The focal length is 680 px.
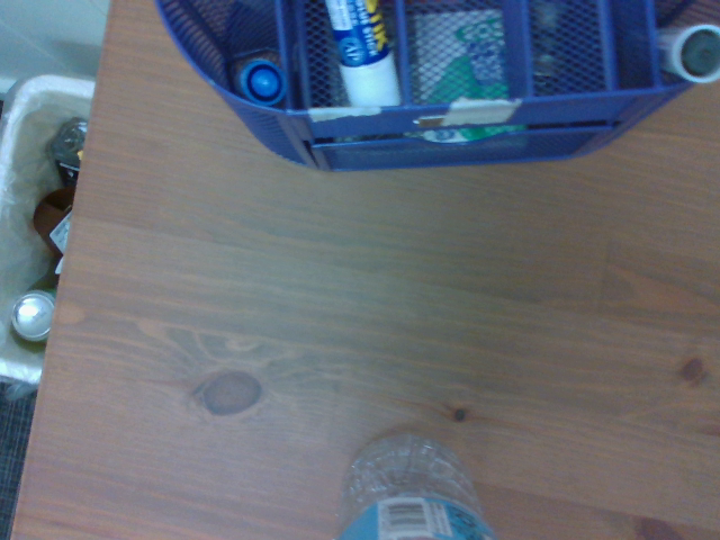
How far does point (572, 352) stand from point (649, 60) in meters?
0.14

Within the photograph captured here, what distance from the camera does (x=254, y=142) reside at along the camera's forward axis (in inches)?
13.24

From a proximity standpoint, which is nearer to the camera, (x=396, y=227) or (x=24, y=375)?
(x=396, y=227)

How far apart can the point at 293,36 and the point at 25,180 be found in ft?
1.94

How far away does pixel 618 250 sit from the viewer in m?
0.33

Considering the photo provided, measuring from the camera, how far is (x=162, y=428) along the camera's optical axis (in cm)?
33.4

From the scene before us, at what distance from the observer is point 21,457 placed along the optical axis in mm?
1041

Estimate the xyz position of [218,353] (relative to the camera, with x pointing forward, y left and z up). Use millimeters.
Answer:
(334, 70, -44)

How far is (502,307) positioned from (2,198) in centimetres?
58.9

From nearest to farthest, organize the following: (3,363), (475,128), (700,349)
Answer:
1. (475,128)
2. (700,349)
3. (3,363)

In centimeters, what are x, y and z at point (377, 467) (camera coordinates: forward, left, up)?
(28.0, -0.7, -8.3)

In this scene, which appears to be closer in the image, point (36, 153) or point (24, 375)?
point (24, 375)

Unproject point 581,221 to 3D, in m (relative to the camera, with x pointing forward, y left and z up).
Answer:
(0.330, -0.106, 0.021)

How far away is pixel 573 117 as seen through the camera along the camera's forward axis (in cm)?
25.5

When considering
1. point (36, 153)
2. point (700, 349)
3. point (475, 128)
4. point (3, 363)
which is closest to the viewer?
point (475, 128)

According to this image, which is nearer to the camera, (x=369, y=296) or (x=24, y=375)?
(x=369, y=296)

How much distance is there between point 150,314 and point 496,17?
214 mm

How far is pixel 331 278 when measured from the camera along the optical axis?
333 mm

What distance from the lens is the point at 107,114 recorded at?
0.34m

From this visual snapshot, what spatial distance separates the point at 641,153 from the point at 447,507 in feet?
0.66

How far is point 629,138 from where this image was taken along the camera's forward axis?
13.02 inches

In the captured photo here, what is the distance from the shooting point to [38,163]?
78.1cm

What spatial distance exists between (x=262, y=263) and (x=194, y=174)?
5.6 centimetres
